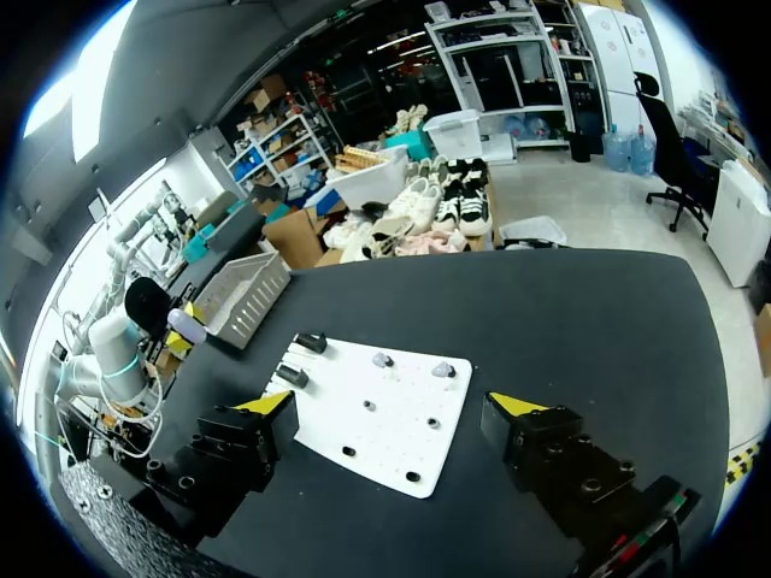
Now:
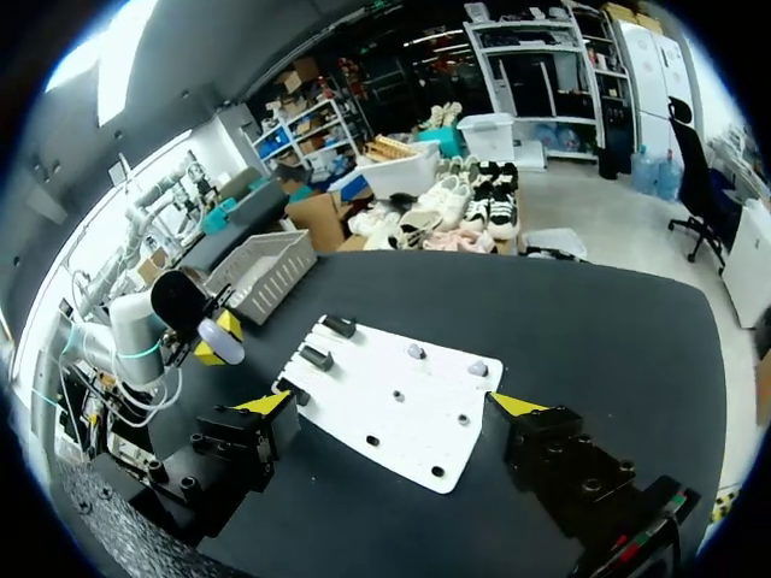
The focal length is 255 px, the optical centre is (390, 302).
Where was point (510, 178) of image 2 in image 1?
[479, 174]
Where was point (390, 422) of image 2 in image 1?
[364, 431]
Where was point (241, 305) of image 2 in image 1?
[221, 331]
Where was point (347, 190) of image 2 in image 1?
[322, 205]
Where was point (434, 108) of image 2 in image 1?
[399, 113]
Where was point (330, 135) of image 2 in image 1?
[302, 150]
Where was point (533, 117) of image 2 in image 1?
[501, 110]
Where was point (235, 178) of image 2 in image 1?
[212, 204]
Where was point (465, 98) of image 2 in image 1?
[433, 98]
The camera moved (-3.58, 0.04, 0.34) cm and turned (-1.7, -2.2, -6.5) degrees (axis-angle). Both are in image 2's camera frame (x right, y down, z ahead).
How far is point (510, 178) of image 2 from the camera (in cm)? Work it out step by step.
Same point in image 1: (479, 174)
Lens distortion: too large to triangulate
Depth by eye ≈ 91.7 cm
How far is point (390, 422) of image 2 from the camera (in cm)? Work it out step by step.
Same point in image 1: (364, 431)
Lens distortion: too large to triangulate
Depth by eye ≈ 26.3 cm
